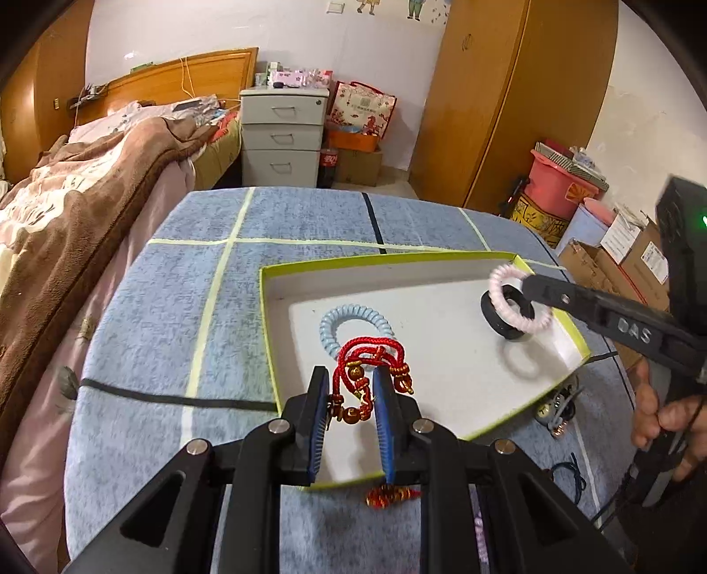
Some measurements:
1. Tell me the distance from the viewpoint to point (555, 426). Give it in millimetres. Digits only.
154
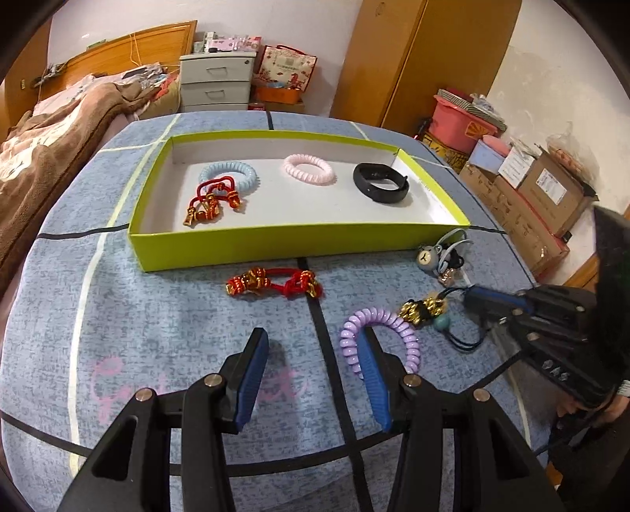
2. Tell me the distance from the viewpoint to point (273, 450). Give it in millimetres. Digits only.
90
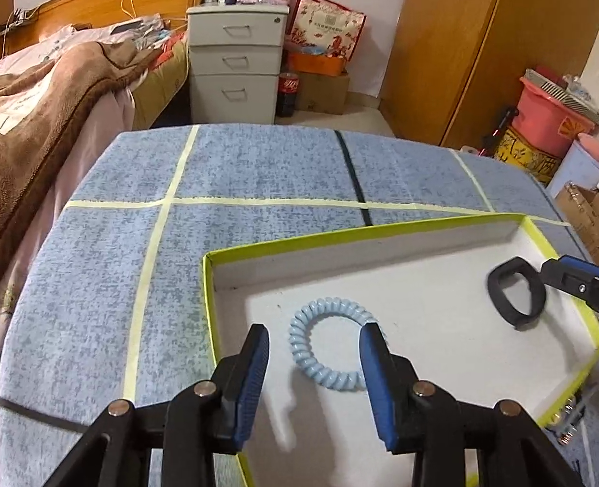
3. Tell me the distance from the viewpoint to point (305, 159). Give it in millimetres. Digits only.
270
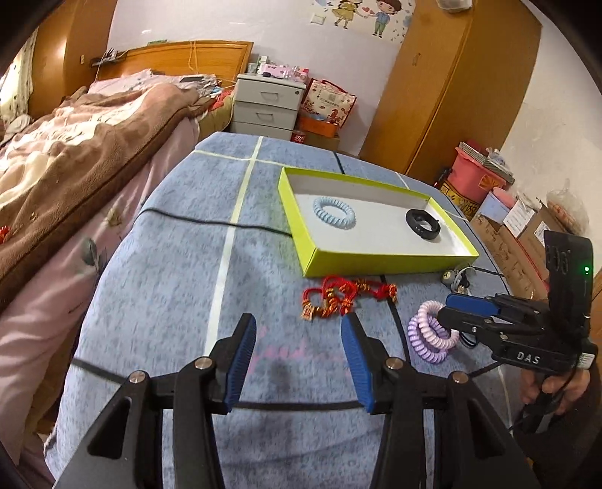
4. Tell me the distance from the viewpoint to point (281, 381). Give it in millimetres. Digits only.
136
